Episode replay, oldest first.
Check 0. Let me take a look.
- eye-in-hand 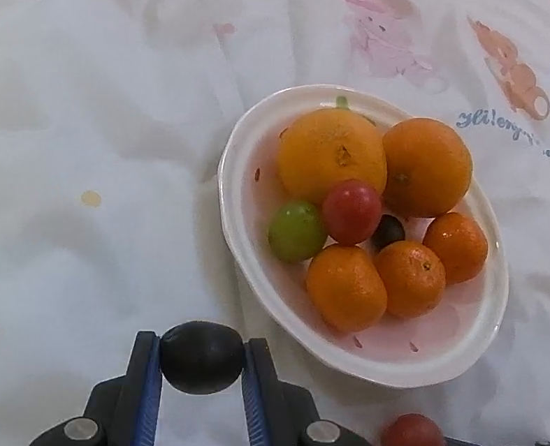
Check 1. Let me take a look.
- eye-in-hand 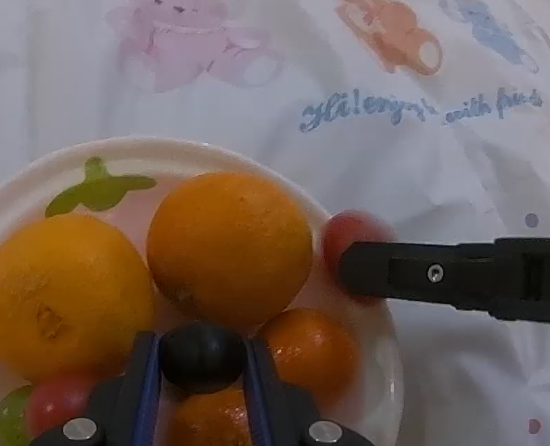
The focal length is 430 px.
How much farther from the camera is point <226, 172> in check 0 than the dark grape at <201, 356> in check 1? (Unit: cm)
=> 11.4 centimetres
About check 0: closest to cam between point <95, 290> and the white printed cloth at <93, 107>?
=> point <95, 290>
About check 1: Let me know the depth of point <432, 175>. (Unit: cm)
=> approximately 24.5 centimetres
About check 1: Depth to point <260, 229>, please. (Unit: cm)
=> approximately 14.8 centimetres
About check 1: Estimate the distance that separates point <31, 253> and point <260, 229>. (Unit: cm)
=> approximately 7.6 centimetres
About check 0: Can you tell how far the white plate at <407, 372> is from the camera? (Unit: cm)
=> approximately 20.1 centimetres
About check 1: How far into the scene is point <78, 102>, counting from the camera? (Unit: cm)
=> approximately 19.5 centimetres
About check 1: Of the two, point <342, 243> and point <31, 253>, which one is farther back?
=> point <342, 243>
